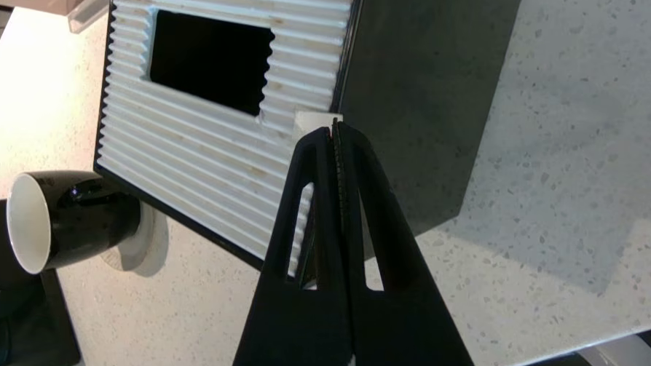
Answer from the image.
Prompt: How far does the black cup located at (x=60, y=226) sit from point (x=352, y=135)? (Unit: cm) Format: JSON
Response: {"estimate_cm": 36.0}

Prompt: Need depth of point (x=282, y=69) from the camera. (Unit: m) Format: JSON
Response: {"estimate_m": 0.152}

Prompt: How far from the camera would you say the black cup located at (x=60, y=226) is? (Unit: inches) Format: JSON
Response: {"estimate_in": 15.2}

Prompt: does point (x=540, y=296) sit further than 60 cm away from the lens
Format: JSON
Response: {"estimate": false}

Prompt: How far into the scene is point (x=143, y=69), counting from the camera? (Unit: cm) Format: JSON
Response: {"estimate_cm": 19.7}

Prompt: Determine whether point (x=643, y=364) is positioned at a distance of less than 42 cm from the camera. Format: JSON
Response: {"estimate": false}

